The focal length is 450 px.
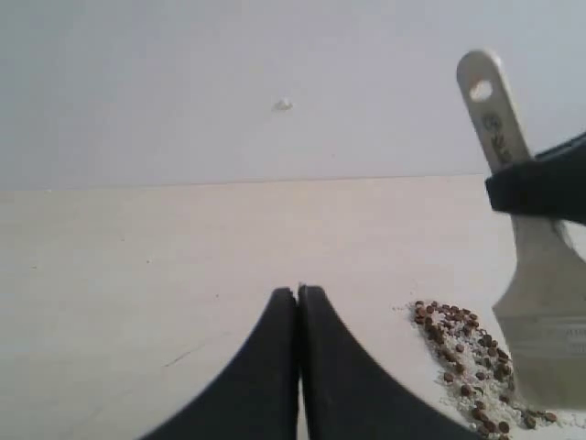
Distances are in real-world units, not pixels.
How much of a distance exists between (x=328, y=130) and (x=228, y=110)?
0.16 m

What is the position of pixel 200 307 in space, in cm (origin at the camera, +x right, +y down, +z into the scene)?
(-8.9, 10.6, 44.5)

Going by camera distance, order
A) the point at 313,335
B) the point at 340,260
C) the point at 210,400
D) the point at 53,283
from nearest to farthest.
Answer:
the point at 210,400 → the point at 313,335 → the point at 53,283 → the point at 340,260

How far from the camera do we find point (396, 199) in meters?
0.69

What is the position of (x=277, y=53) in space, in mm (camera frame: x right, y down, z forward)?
(-19, -208, 645)

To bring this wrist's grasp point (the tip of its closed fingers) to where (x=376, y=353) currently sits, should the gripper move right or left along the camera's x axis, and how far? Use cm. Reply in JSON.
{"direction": "right", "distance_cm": 7.4}

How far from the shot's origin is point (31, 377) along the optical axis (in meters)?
0.36

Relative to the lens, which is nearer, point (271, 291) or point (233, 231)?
point (271, 291)

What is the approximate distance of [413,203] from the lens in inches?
26.95

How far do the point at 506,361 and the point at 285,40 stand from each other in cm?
48.0

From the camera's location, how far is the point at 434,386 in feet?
1.22

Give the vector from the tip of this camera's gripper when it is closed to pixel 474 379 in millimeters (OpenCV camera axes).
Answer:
(152, 119, 262)

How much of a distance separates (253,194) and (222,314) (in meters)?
0.28

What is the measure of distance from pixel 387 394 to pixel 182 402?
0.32m

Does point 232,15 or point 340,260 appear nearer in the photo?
point 340,260

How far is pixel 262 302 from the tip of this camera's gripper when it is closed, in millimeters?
345

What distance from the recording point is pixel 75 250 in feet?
1.73

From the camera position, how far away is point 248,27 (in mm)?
621

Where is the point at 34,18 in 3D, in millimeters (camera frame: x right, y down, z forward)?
(-321, -226, 569)

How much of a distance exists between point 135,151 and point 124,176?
4.5cm

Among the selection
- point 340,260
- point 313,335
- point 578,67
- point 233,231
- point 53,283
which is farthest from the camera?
point 578,67

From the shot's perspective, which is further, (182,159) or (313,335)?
(182,159)

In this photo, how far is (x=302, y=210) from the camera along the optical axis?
25.43 inches

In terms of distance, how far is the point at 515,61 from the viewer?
719mm

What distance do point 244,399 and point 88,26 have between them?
2.057 feet

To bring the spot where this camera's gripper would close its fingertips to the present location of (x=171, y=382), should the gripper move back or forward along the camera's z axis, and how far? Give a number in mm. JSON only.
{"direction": "forward", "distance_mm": 243}

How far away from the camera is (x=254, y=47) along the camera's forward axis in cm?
63.5
